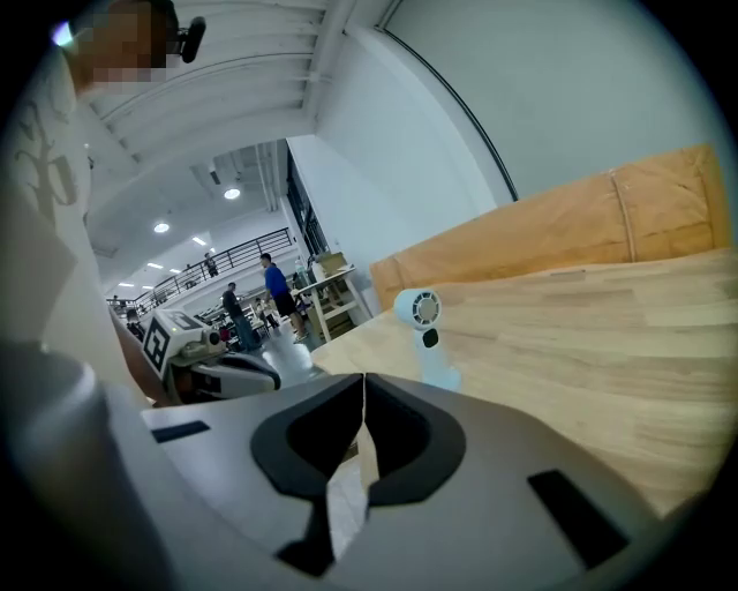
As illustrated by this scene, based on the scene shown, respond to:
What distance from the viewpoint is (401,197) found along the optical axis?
1.031 metres

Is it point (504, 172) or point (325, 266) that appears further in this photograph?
point (325, 266)

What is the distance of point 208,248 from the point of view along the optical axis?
481.5cm

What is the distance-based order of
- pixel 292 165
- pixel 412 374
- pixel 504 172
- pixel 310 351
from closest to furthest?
pixel 412 374 → pixel 504 172 → pixel 310 351 → pixel 292 165

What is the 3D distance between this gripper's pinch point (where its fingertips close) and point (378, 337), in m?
0.509

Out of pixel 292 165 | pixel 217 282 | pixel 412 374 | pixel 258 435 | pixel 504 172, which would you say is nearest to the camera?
pixel 258 435

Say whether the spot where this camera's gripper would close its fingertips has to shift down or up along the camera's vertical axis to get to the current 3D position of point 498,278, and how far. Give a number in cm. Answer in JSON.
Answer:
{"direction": "up", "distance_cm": 10.5}

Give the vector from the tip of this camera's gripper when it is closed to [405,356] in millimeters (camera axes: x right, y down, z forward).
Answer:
(103, 111, 311)

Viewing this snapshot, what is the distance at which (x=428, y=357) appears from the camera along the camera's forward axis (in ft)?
0.877

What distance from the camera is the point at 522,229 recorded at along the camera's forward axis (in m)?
0.489

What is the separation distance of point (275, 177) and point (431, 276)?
619.3cm

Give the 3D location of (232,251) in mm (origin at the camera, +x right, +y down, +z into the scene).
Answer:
(-4763, -1409, 5203)

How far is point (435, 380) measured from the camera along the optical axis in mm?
267

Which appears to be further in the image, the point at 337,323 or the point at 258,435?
the point at 337,323

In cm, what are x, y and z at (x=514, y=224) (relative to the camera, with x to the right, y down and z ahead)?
(54.6, -24.5, 50.8)

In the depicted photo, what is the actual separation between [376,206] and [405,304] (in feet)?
4.090

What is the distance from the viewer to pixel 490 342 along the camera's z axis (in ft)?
1.034

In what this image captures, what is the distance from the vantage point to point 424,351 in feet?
0.875

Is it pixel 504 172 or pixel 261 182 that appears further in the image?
pixel 261 182

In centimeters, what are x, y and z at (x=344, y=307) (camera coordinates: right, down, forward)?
(-22.3, 16.3, 168.3)

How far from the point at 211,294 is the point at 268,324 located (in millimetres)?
2794

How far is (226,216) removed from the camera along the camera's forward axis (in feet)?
16.199

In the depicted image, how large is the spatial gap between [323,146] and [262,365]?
2197mm

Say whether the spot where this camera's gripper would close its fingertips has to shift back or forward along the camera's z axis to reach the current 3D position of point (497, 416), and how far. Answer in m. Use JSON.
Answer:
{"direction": "back", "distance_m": 0.059}

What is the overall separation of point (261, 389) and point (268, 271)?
124.44 inches

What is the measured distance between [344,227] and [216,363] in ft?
6.532

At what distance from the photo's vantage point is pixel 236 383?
0.150m
